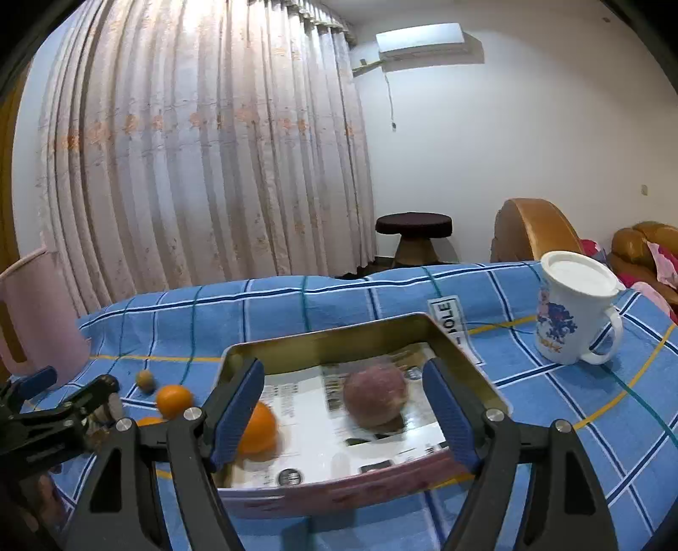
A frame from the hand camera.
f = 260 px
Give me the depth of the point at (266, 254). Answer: 1.355m
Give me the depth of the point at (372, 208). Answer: 2.422m
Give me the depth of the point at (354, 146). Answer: 2.037m
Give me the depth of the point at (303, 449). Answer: 0.171m
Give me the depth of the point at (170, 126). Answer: 0.820m
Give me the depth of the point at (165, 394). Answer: 0.192m
